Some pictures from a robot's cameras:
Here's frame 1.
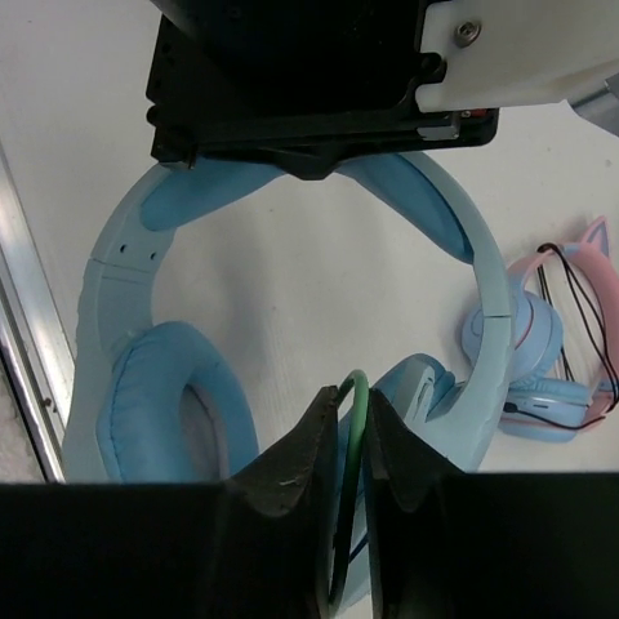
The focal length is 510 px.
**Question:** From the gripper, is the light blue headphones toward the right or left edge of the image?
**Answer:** Left

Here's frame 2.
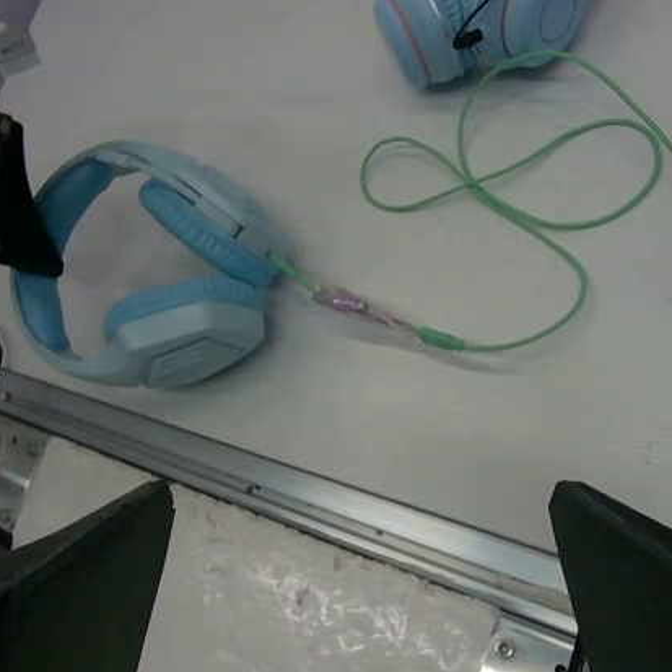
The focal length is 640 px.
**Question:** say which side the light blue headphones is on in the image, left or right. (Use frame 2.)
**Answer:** Right

